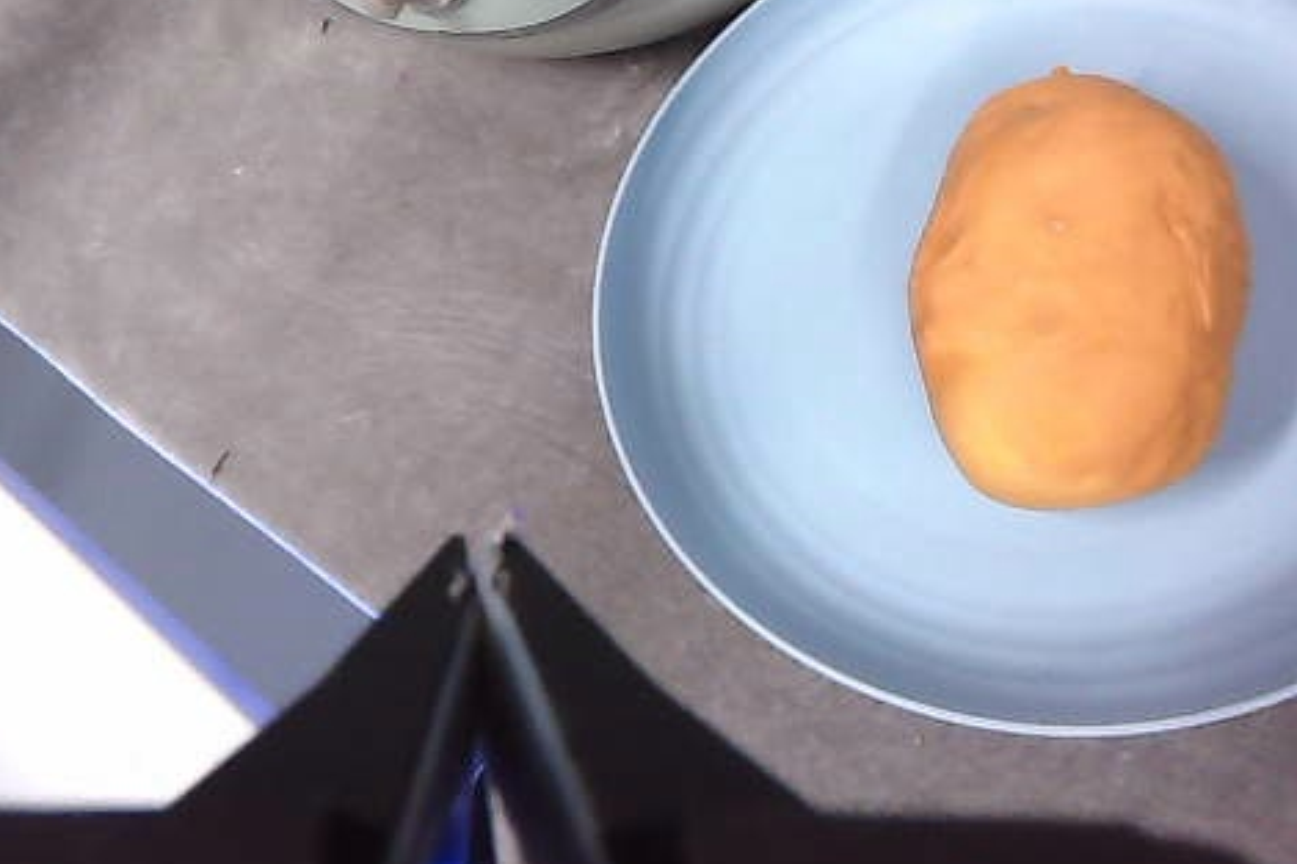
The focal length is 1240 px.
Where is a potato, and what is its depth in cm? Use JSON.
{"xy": [1083, 260], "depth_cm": 23.2}
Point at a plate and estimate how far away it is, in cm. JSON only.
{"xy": [765, 398], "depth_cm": 30.9}
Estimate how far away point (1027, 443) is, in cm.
23.6
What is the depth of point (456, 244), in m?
0.38
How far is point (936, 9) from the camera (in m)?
0.32
